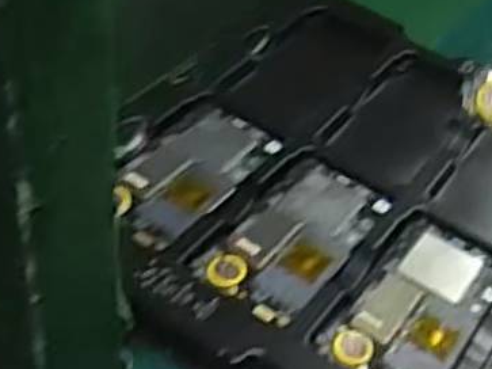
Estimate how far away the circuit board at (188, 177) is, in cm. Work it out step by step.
Edges: (130, 236), (259, 129)
Actual size ≈ 10.4 cm
Apparent size = √((259 − 130)² + (236 − 129)²) = 168 px
Focal length ≈ 870 px
Distance = focal length × actual size ÷ apparent size = 870 × 10.4 ÷ 168 = 53.9 cm
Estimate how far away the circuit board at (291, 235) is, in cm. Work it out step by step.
Edges: (352, 178), (233, 297)
Actual size ≈ 9.9 cm
Apparent size = √((352 − 233)² + (297 − 178)²) = 168 px
Distance = focal length × actual size ÷ apparent size = 870 × 9.9 ÷ 168 = 51.3 cm
